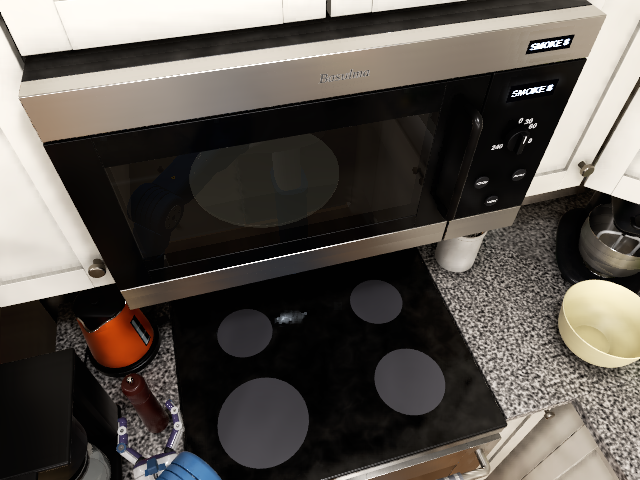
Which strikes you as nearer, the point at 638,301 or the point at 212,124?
the point at 212,124

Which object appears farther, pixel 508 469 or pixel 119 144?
pixel 508 469

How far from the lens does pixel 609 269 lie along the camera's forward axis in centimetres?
135.2

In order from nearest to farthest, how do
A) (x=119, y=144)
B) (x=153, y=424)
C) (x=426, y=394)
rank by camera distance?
(x=119, y=144) → (x=153, y=424) → (x=426, y=394)

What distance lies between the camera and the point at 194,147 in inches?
25.61

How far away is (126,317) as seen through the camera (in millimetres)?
1167

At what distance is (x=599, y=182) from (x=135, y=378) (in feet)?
3.49

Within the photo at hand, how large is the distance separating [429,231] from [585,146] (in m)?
0.37

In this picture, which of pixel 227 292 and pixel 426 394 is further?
pixel 227 292

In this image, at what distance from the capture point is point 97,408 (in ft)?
3.39

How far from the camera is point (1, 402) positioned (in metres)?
0.89

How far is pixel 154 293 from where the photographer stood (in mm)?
851

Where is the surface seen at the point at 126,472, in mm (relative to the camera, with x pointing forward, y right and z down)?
(1116, -436, 524)

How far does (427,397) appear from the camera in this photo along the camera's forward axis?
123.6 cm

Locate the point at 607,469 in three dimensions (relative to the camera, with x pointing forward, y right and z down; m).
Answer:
(1.229, 0.713, 0.570)

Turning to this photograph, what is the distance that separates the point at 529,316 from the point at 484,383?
25.9cm

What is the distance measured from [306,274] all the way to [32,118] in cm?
98.4

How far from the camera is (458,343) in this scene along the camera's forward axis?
1.33 metres

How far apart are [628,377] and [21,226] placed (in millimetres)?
1404

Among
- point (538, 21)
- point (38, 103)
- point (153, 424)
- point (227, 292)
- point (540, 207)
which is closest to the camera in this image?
point (38, 103)

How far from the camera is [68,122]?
1.892 ft

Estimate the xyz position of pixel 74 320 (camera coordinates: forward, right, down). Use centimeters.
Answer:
(136.9, -67.9, 22.3)

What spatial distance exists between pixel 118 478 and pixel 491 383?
90.7 centimetres
